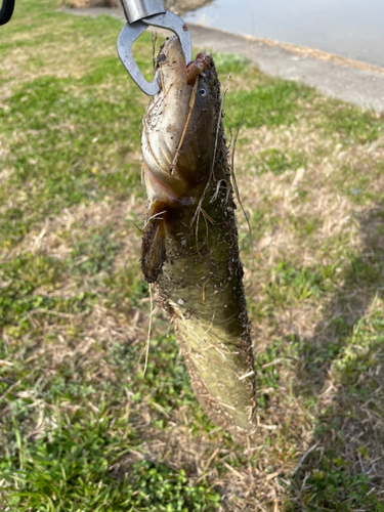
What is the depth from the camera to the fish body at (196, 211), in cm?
26.4
